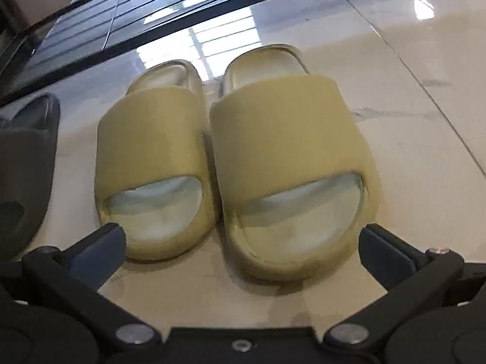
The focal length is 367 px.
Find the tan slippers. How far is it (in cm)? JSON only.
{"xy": [236, 158], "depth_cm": 23.0}
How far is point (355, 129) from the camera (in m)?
0.23
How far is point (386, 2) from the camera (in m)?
0.40
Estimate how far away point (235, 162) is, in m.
0.23
